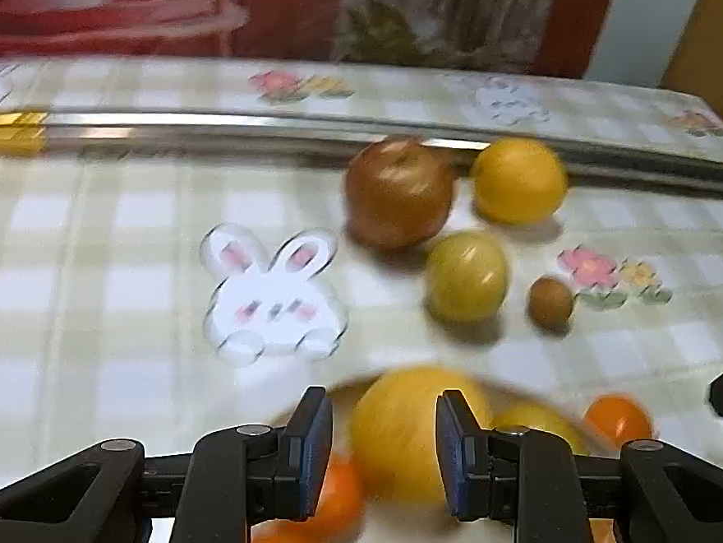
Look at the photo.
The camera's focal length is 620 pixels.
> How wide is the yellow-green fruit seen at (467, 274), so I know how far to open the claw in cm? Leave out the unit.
4
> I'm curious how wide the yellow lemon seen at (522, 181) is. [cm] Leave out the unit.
6
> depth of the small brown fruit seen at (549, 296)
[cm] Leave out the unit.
33
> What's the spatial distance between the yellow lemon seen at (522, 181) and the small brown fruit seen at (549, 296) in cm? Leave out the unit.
8
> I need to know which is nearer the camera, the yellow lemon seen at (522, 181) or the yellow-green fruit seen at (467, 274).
yellow-green fruit
